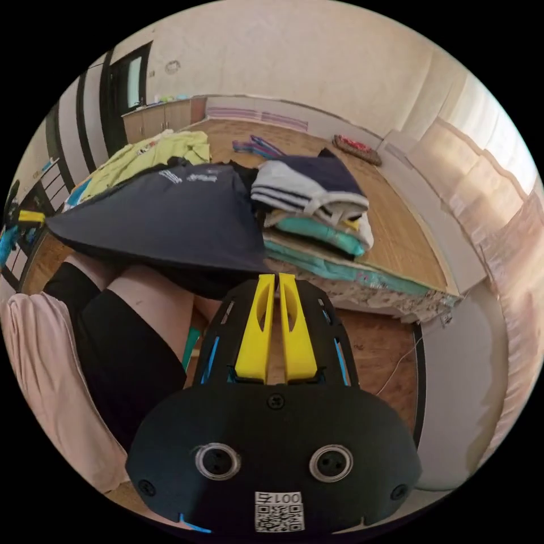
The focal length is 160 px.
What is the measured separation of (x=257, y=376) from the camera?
5.7 centimetres

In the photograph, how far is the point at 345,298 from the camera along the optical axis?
2.274 ft

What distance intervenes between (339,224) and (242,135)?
1.346m

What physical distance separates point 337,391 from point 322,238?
451mm

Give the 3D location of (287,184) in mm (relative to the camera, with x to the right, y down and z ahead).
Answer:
(33, -223, 354)

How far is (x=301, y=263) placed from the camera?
0.506 meters

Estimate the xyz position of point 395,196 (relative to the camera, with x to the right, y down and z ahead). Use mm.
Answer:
(1052, -679, 1041)

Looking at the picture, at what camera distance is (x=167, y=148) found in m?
0.561

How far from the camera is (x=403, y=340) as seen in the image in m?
1.051

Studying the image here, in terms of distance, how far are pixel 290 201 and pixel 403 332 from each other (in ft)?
4.977

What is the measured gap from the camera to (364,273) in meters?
0.530

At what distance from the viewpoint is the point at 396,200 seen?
39.29 inches

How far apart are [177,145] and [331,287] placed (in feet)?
3.474

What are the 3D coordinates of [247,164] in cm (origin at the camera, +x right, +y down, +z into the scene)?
(-13.8, -58.3, 71.1)

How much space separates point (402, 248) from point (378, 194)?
57.7 centimetres

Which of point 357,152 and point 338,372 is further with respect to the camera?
point 357,152

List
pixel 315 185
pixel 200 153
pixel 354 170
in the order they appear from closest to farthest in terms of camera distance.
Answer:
1. pixel 315 185
2. pixel 200 153
3. pixel 354 170

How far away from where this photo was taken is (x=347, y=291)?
623mm

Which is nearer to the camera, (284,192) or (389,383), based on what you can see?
(284,192)

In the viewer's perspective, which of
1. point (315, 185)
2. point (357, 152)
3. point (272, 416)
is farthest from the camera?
point (357, 152)

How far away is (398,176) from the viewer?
129.5cm

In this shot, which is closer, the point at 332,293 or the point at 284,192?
the point at 284,192

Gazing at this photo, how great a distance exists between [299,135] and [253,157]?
4.160 feet
